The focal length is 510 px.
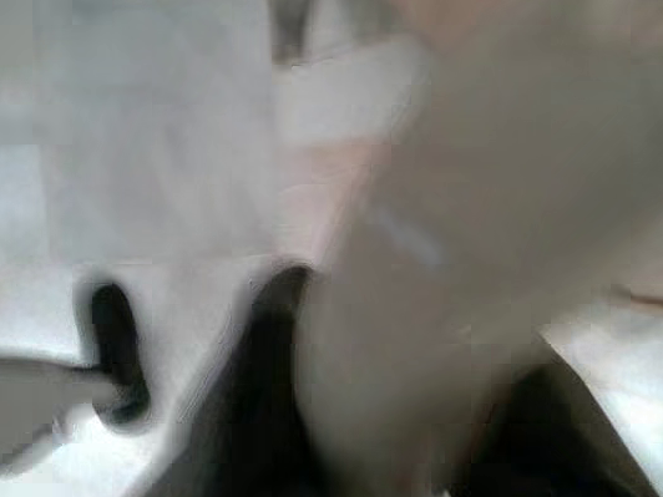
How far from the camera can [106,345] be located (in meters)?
0.610

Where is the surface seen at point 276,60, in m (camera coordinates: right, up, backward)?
(-0.070, 0.236, -0.620)

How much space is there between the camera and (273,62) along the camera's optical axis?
24.41 inches

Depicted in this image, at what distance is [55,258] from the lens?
0.665 meters

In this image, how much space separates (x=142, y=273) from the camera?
64.5 cm

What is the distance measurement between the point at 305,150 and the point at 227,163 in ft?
0.335

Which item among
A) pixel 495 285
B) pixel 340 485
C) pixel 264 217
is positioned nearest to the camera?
pixel 340 485

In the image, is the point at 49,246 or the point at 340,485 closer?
the point at 340,485

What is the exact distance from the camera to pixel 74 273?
66.2cm

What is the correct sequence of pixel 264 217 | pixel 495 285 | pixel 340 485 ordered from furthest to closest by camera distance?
1. pixel 264 217
2. pixel 495 285
3. pixel 340 485

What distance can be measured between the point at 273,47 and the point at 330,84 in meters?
0.088

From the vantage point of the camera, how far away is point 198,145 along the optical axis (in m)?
0.633

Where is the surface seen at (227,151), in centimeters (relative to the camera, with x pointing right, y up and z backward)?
(-13.2, 12.3, -62.8)

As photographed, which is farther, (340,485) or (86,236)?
(86,236)

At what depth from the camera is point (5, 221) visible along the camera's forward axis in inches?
26.65

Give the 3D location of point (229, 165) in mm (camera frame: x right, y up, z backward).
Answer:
(-128, 106, -628)

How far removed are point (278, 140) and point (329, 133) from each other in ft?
0.211

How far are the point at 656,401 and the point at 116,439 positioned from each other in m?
0.675

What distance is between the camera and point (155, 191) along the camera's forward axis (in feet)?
2.096

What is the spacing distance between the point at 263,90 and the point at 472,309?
593 mm

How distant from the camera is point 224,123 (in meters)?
0.629

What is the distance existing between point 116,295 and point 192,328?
0.107 m

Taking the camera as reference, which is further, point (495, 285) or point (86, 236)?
point (86, 236)
